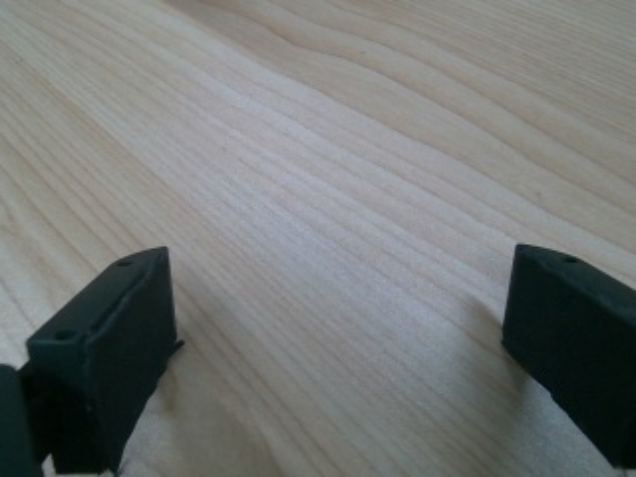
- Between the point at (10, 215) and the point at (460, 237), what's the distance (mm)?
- About 123 mm.
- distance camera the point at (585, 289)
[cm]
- The depth is 6.9 cm.
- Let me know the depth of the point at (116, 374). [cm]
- About 6.3 cm.
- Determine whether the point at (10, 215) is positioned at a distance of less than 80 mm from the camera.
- no
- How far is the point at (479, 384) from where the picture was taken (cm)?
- The point at (479, 384) sits about 9.8 cm away.
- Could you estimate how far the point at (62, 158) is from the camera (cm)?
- Its depth is about 12.6 cm.
